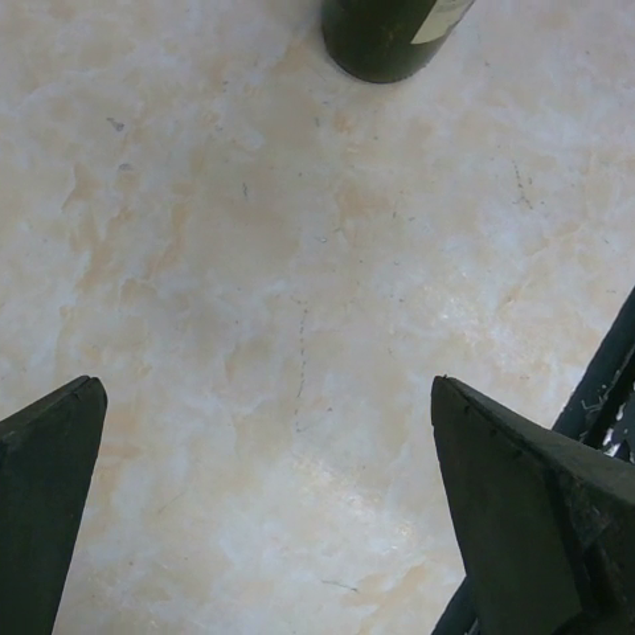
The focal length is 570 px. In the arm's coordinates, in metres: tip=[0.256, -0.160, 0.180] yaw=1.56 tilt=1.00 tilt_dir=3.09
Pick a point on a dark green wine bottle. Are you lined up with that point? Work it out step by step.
Dark green wine bottle: pixel (385, 33)
Where the gripper would land, going straight down: (241, 392)
Gap right in the picture ≈ 0.072 m
Gap up in the picture ≈ 0.189 m
Picture right, in the arm's axes = (cos(yaw), sin(yaw)) = (cos(1.56), sin(1.56)) = (0.011, 1.000)
Picture up, in the arm's axes = (-sin(yaw), cos(yaw)) = (-1.000, 0.011)
Move = gap right * picture right + gap up * picture up = 0.072 * (0.011, 1.000) + 0.189 * (-1.000, 0.011) = (-0.188, 0.074) m
Target = tip + move = (0.256, -0.160) + (-0.188, 0.074) = (0.068, -0.086) m
Distance to move = sqrt((-0.188)^2 + 0.074^2) = 0.202 m
Lined up (within 0.02 m)? 0.202 >= 0.02, so no
